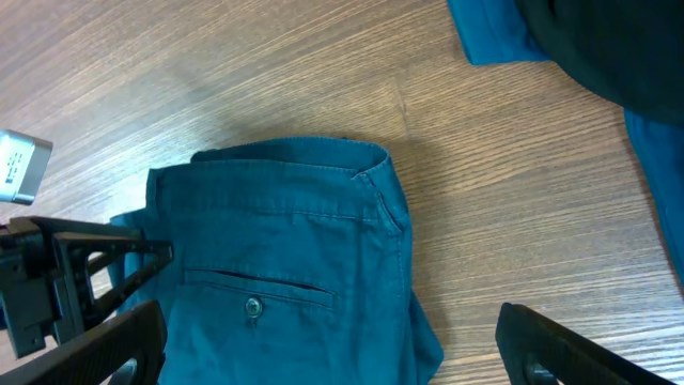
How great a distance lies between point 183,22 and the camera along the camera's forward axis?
33.0 centimetres

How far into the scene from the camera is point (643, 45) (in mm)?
201

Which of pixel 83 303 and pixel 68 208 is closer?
pixel 83 303

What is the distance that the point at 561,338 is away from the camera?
0.071 m

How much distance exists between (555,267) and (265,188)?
215 mm

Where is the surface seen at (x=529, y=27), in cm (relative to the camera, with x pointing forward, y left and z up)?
(22.4, -12.4, 10.7)

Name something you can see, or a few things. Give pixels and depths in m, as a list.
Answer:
- shorts (289,257): 0.260 m

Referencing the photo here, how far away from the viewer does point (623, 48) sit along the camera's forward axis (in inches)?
8.00

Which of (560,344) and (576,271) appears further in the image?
(576,271)

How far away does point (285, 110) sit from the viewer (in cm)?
29.8

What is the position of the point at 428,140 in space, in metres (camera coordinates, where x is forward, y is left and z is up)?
(0.263, -0.068, 0.039)

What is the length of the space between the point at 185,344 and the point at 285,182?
152 millimetres

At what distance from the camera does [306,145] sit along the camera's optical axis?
267 millimetres

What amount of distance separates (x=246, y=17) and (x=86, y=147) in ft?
0.747

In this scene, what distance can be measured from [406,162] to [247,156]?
0.127m

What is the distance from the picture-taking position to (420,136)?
0.264 metres

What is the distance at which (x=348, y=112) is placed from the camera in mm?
281

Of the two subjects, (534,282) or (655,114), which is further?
(534,282)
